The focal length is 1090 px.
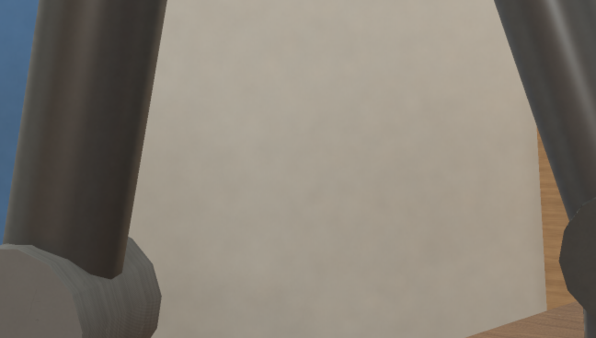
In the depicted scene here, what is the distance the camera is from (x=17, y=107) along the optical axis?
139.2 centimetres

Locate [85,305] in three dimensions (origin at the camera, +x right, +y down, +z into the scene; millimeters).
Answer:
(-97, 62, 496)

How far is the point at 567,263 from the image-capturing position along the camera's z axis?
0.60m

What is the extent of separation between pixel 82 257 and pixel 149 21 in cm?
11.4

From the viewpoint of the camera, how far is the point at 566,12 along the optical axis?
605 mm

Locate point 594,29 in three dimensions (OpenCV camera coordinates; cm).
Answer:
(16.7, -7.8, 60.8)

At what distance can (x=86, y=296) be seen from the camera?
19.62 inches

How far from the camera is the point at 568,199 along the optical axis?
0.62m

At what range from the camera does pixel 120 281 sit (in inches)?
20.90

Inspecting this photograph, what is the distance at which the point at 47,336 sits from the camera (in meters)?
0.49

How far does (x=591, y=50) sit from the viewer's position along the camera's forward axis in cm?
60.5

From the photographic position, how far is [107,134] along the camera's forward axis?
50.1 centimetres

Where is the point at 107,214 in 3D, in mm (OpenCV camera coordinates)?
(-90, 21, 511)
